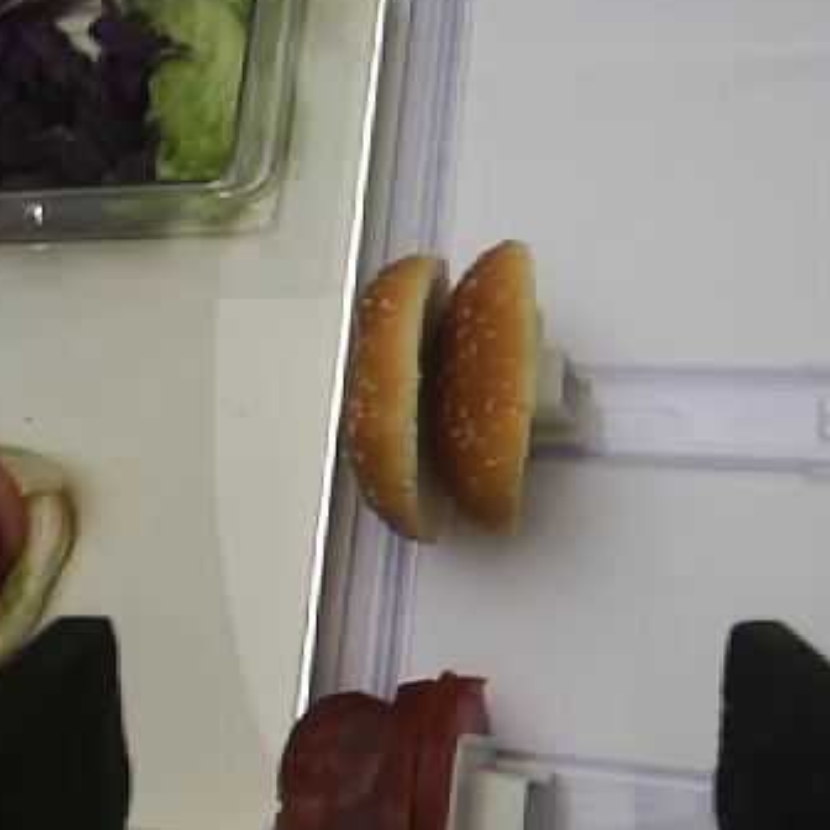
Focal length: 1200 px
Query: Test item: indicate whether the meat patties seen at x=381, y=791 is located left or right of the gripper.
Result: left
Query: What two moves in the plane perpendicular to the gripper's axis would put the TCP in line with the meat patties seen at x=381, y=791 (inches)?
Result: 0.4 inches left / 6.4 inches down
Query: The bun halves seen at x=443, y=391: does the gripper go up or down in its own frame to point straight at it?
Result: down
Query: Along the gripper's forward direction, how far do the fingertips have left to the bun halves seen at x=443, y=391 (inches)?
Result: 9.4 inches
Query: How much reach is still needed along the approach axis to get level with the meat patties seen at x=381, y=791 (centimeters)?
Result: 17.8 centimeters
